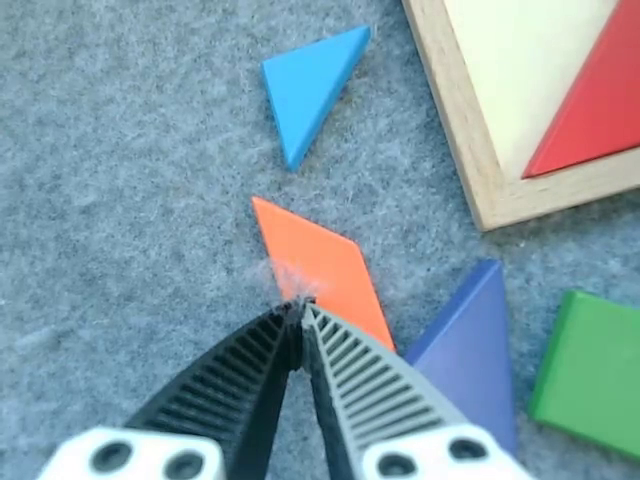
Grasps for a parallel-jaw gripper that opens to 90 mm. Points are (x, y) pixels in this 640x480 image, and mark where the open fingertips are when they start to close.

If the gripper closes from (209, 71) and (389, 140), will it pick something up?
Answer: Yes

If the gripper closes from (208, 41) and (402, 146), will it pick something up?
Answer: Yes

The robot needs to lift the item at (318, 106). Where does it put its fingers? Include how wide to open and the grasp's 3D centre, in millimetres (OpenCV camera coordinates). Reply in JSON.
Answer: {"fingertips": [[240, 57], [368, 122]], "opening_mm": 47, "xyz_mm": [-5, -47, 140]}

